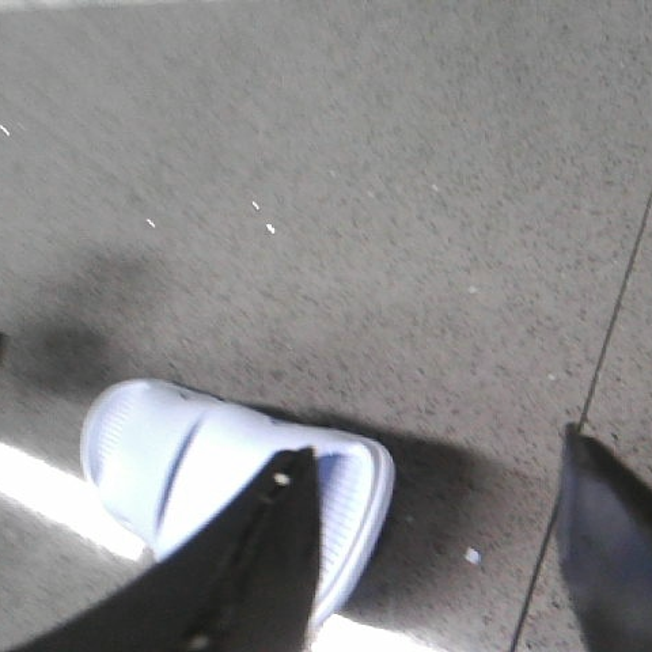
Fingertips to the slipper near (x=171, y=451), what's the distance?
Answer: 12.4 inches from the fingertips.
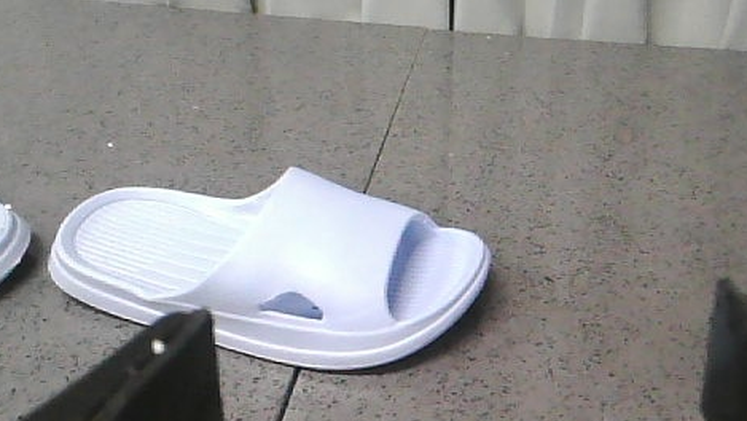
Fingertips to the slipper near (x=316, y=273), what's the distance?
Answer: 11.4 inches from the fingertips.
